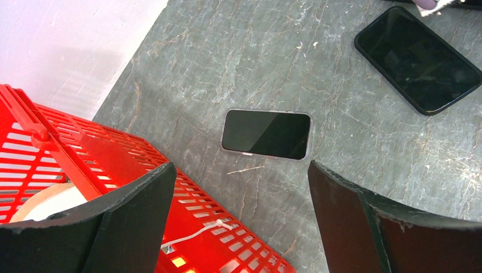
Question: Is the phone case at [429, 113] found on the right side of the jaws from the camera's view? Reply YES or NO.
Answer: YES

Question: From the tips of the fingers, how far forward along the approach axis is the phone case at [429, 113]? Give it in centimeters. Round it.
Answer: 14 centimeters

